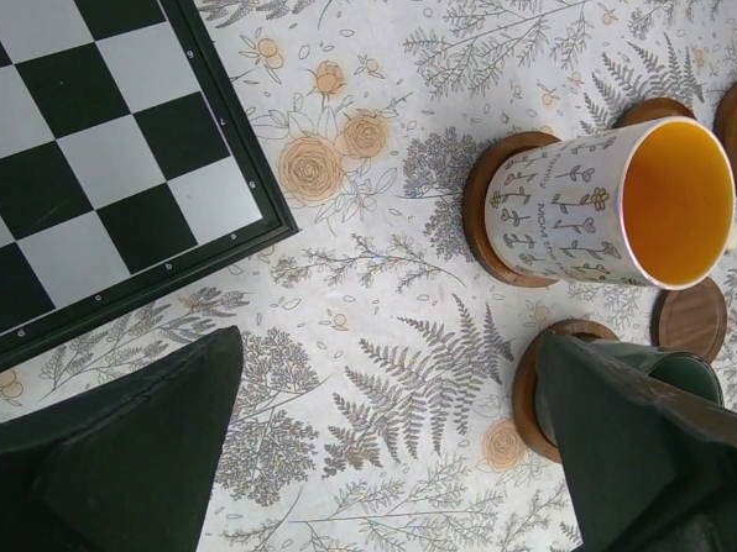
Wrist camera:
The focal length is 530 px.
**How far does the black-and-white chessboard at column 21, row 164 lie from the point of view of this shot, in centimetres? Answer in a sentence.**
The black-and-white chessboard at column 21, row 164 lies at roughly 25 cm from the camera.

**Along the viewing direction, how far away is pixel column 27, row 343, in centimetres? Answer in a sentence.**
Pixel column 27, row 343 appears at a camera distance of 25 cm.

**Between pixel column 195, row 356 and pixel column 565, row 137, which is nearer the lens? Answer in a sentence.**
From the camera's viewpoint, the closer of pixel column 565, row 137 and pixel column 195, row 356 is pixel column 195, row 356.

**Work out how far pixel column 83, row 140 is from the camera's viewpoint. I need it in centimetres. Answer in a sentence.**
Measured from the camera, pixel column 83, row 140 is 26 cm away.

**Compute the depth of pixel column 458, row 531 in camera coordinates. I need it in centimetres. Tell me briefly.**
Pixel column 458, row 531 is at a depth of 37 cm.

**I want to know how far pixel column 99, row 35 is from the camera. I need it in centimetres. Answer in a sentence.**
From the lens, pixel column 99, row 35 is about 26 cm away.

